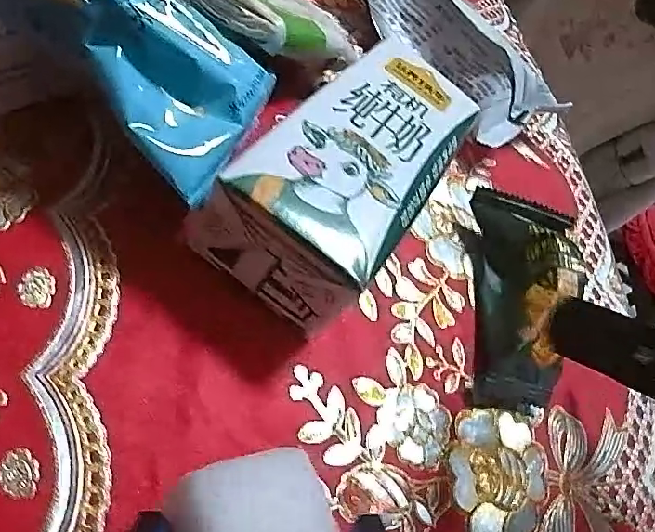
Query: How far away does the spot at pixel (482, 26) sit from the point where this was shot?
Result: I'd say 27.4 centimeters.
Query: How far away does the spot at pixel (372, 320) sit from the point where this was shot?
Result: I'd say 19.1 centimeters.
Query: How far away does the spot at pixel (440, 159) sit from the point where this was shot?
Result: I'd say 19.1 centimeters.
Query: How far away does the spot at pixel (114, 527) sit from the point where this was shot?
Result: I'd say 12.2 centimeters.
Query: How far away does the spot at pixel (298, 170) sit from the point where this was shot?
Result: I'd say 15.5 centimeters.
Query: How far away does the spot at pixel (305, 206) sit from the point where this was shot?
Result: I'd say 14.9 centimeters.
